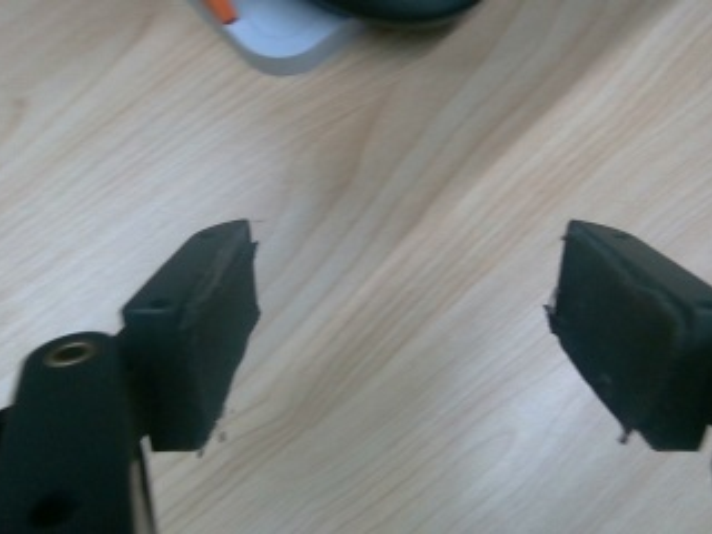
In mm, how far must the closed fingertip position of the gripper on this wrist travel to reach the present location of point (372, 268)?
77

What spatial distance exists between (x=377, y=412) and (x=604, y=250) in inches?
4.30

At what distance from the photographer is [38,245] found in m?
0.192

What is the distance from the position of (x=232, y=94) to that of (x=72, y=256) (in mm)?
92

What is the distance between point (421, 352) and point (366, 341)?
0.021m

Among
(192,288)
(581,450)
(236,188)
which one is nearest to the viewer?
(192,288)

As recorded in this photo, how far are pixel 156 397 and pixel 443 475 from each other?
0.405 ft

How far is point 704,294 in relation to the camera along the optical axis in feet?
0.234

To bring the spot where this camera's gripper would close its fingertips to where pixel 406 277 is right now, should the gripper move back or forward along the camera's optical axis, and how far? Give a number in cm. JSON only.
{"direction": "forward", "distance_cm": 7.5}

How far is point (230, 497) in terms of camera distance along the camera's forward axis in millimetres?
169

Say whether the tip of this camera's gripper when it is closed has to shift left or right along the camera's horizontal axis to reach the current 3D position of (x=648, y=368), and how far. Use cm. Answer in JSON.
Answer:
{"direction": "right", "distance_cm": 3.2}

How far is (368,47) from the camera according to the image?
21.2 centimetres

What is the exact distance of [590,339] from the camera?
92mm

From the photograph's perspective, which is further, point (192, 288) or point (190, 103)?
point (190, 103)

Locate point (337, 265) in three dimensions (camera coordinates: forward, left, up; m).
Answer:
(0.188, 0.007, 0.000)

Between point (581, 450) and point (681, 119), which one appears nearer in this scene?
point (581, 450)

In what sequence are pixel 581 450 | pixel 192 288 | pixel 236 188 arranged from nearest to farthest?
pixel 192 288 → pixel 581 450 → pixel 236 188

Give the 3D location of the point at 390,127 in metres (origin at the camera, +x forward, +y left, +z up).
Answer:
(0.202, -0.015, 0.058)

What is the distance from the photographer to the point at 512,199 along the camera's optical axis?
0.193 meters

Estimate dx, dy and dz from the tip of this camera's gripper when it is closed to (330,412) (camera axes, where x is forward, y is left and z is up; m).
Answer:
(0.064, 0.023, -0.051)

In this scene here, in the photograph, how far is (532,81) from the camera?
0.206 metres

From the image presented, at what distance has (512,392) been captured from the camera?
0.573 feet

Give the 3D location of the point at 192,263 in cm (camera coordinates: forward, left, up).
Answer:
(8.8, 2.9, 0.1)

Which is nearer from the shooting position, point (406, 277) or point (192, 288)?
point (192, 288)

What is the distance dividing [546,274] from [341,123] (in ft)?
0.339

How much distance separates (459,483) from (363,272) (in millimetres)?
83

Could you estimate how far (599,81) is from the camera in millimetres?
206
